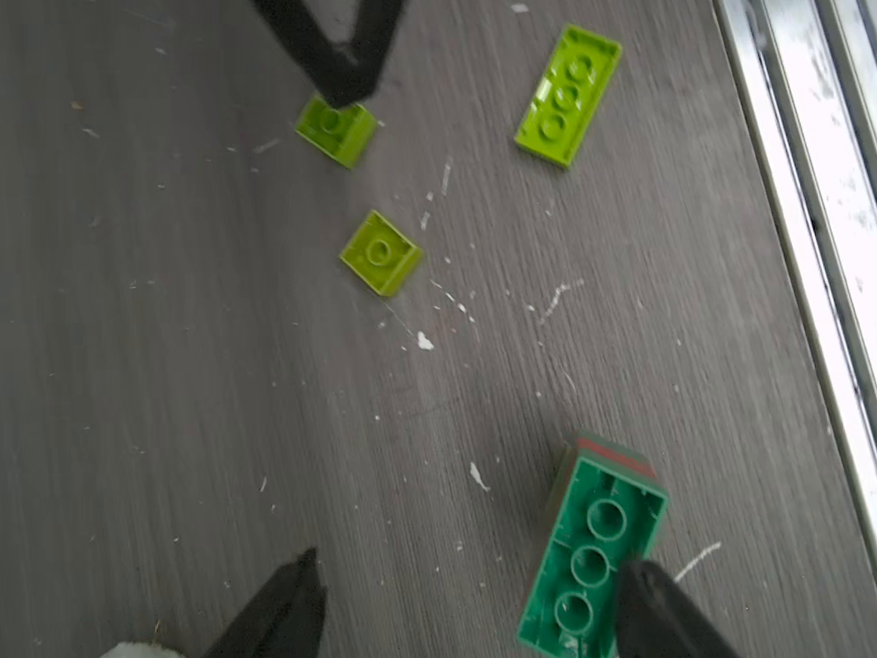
Q1. The green square brick seen at column 338, row 130 is how far from the camera? (Unit: inches) Just the number.
A1. 11.5

Q2. What is the Euclidean distance from the gripper fingertips to the small green brick seen at column 587, row 55? (Unit: inches) Just the number.
A2. 10.0

Q3. Does the extended centerline of the gripper come within 1 inch of the green square brick seen at column 338, row 130? Return a boolean.
A3. false

